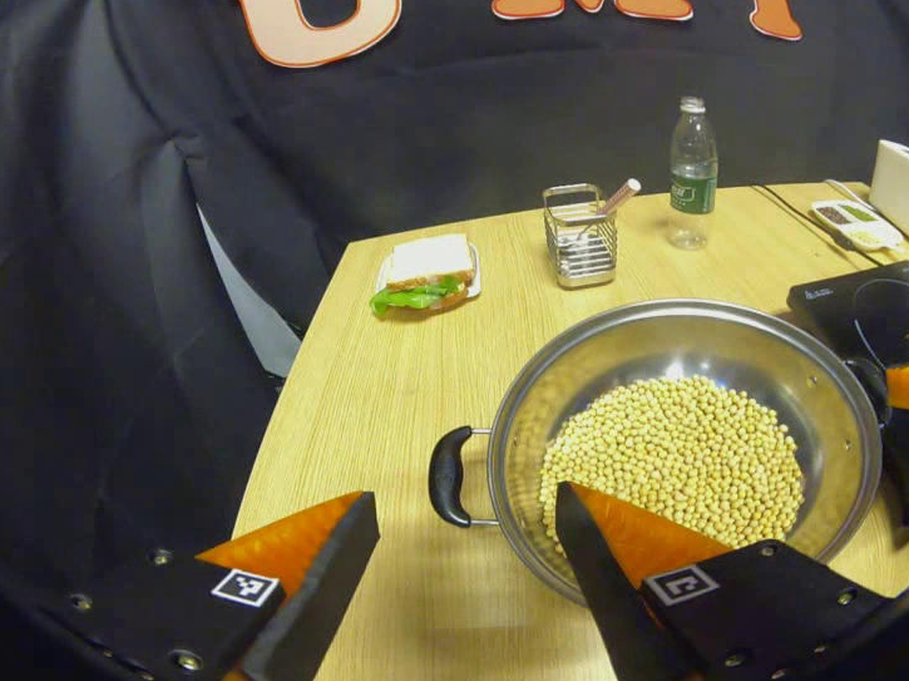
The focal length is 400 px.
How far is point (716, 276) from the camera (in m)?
0.389
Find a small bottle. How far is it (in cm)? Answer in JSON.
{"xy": [691, 161], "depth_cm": 39.0}
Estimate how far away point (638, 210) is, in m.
0.559
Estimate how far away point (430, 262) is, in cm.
46.6
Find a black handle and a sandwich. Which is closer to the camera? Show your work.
Black handle: pixel (446, 474), depth: about 20.5 cm
Sandwich: pixel (430, 270), depth: about 44.9 cm
Comparison: 20.5 < 44.9
Closer: black handle
